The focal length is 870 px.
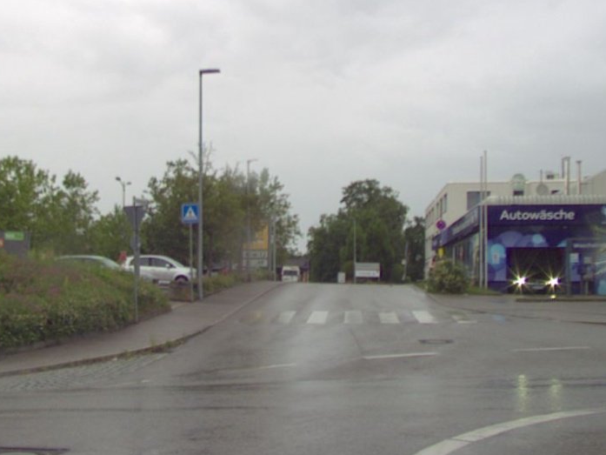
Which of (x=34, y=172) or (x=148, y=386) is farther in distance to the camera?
(x=34, y=172)

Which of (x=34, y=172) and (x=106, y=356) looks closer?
(x=106, y=356)

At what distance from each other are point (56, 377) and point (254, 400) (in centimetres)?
477

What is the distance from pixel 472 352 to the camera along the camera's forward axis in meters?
17.3

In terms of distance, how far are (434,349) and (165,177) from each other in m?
59.4

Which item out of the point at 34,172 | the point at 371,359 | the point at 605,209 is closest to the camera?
the point at 371,359

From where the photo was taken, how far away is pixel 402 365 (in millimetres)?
15641

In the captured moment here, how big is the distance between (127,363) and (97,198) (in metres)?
62.8

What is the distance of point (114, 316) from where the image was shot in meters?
20.4

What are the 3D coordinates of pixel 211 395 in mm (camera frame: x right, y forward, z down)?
(-1271, 11785, 2246)

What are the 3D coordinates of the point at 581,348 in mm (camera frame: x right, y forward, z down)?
(5379, 17814, 2326)

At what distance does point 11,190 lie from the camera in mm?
49476

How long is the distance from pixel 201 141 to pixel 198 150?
3.30m

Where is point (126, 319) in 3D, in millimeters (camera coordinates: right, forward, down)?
(-4382, 21038, 2205)

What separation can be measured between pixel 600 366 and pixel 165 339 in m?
9.64

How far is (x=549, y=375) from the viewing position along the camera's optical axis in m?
14.1

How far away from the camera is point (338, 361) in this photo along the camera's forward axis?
1622cm

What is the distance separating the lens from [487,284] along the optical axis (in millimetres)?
43124

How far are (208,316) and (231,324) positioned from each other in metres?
2.16

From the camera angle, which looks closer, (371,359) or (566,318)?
(371,359)

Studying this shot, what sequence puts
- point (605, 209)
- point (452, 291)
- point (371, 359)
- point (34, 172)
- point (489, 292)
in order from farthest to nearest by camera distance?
point (34, 172) > point (605, 209) > point (489, 292) > point (452, 291) > point (371, 359)

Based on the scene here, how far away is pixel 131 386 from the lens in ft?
42.4

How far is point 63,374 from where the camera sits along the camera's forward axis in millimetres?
14911
